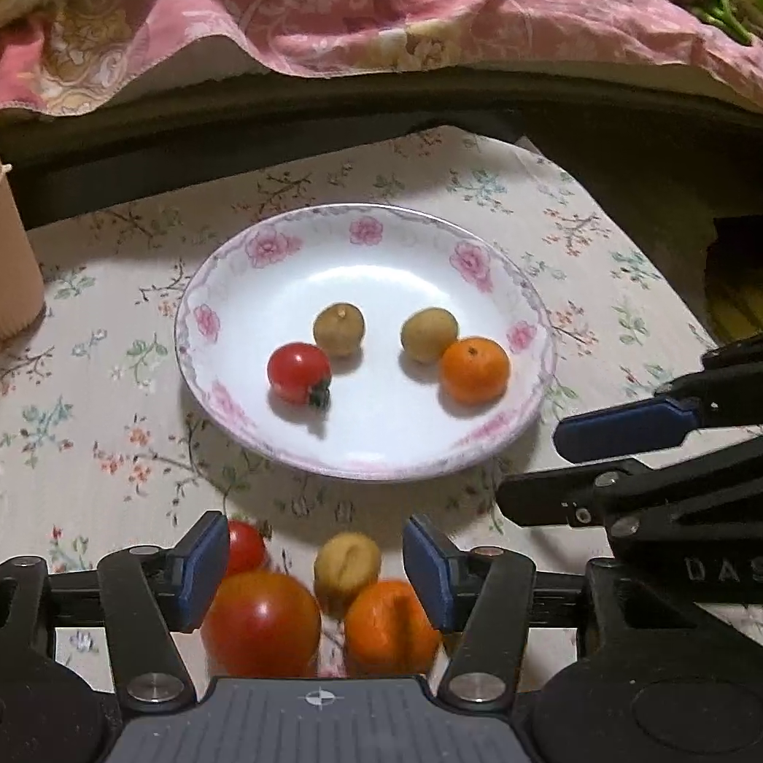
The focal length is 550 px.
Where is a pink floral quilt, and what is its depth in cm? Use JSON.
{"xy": [394, 3], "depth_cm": 30.1}
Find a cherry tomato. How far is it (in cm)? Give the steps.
Location: (298, 373)
Edge pixels: (266, 371), (330, 378)
Size in the image = sqrt((330 - 266)^2 + (378 - 371)^2) = 64 px
Actual size ≈ 2.8 cm
Distance = focal length * actual size / size in the image = 550 * 2.8 / 64 = 24.1 cm
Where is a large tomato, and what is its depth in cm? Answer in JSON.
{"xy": [262, 624], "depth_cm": 16.1}
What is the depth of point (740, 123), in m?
0.462
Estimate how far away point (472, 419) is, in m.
0.238
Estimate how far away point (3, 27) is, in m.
0.244
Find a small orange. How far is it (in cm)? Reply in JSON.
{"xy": [475, 369], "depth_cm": 23.3}
